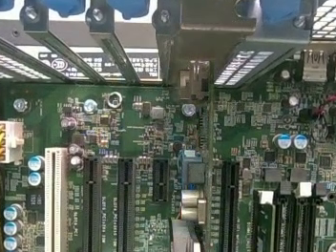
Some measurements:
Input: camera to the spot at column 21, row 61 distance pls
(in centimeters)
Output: I'd say 17 cm.
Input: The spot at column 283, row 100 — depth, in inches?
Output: 9 in.
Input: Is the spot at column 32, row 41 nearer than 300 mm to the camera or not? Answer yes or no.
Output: yes
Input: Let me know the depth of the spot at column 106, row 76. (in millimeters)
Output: Close to 205 mm.
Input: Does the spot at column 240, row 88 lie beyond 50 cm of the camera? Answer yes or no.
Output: no
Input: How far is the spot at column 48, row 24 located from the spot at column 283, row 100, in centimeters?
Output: Just about 15 cm.
